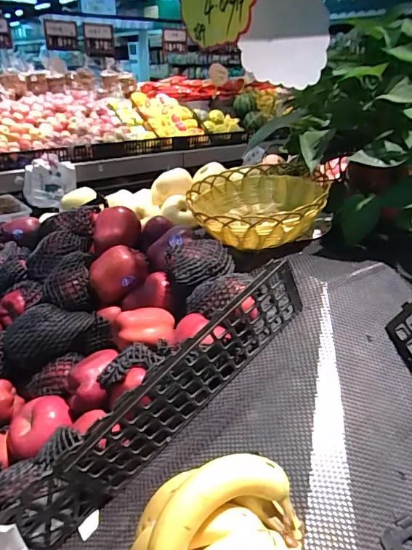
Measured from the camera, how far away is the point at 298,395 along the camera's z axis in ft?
1.824

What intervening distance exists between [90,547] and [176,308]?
0.350 m

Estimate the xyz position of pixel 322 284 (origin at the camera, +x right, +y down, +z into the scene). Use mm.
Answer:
(188, 15, 681)

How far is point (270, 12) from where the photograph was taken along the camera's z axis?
653 mm

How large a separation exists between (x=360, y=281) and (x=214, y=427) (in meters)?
0.343

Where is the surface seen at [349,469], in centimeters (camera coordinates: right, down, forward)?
(16.6, 22.5, 48.4)

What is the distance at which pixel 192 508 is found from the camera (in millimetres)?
380

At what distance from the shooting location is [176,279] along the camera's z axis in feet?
2.272

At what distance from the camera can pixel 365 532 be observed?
0.443 metres

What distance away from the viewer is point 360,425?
1.710 feet

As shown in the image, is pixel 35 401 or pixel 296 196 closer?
pixel 35 401

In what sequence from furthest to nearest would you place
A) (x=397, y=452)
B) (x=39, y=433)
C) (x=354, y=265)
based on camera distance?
(x=354, y=265) > (x=39, y=433) > (x=397, y=452)

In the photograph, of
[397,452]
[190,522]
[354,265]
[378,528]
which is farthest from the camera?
[354,265]

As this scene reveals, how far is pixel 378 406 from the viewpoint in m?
0.546

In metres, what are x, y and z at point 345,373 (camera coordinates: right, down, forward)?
(0.189, 0.134, 0.570)

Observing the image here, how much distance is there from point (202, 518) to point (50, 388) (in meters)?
0.355

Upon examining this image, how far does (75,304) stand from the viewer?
2.350 ft

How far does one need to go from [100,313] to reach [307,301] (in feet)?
1.163

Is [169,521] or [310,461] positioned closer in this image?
[169,521]

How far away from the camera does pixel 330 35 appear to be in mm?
754

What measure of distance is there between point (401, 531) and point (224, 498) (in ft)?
0.678

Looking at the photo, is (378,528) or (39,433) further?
(39,433)

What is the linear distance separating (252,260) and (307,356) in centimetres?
22.8
